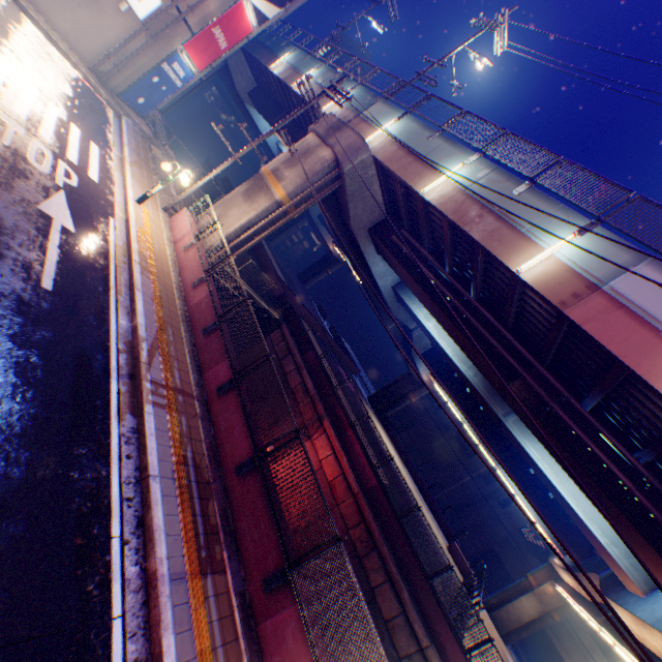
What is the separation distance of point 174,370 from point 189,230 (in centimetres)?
765

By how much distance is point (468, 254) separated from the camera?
41.1ft

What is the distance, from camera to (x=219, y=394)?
9.02 meters

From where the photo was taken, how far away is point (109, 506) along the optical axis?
530cm

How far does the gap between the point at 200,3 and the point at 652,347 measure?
2490 centimetres

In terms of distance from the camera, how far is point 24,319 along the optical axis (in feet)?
19.3

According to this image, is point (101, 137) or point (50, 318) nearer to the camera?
point (50, 318)

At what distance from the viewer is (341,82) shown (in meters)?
14.3

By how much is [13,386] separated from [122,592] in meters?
3.46

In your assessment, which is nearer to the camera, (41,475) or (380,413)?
(41,475)

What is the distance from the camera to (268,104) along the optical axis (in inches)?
1187

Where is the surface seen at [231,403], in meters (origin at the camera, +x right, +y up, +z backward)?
(-2.65, -1.94, -8.80)

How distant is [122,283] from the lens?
30.3ft

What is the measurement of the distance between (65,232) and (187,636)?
9.06 meters

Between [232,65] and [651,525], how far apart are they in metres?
41.6

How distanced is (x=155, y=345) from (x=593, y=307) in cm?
1130

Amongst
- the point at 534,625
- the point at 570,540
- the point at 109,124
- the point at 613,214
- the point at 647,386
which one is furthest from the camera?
the point at 534,625

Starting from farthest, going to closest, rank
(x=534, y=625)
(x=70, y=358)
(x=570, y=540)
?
(x=534, y=625), (x=570, y=540), (x=70, y=358)

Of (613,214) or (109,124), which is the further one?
(109,124)

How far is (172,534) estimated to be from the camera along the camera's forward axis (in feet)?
18.9

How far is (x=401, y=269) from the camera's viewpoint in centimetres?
1616

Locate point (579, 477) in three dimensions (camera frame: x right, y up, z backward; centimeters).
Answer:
(782, -460, -1041)

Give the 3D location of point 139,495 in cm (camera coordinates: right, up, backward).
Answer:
(-340, -292, -586)
